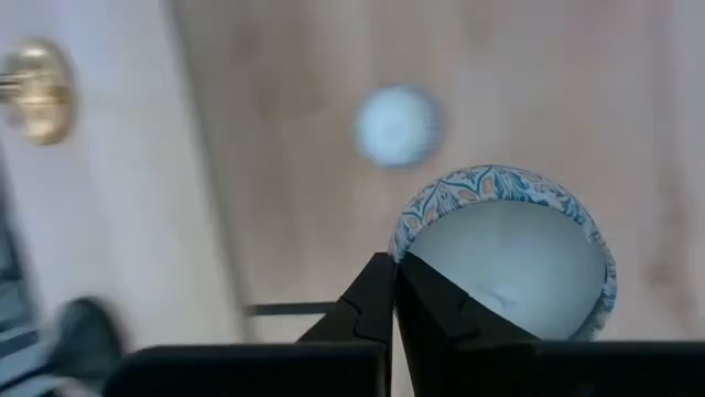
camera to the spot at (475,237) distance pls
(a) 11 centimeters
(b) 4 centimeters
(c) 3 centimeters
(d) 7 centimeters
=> a
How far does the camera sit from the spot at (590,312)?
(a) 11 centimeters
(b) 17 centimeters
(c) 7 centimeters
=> a
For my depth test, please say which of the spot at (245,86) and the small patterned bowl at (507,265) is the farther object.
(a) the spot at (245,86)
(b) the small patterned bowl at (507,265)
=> a
